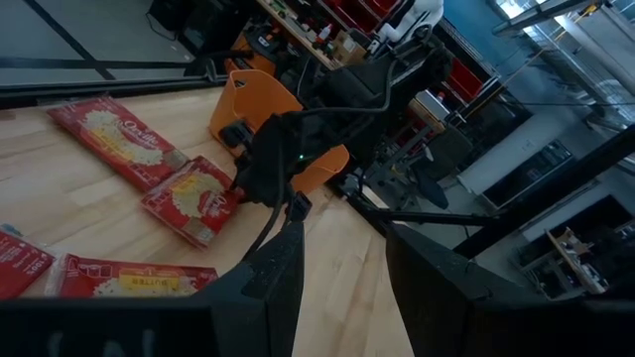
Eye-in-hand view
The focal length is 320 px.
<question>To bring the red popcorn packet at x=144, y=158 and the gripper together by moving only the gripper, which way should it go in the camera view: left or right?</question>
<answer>left</answer>
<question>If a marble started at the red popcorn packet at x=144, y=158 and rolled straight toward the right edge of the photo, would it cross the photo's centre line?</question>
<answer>yes</answer>
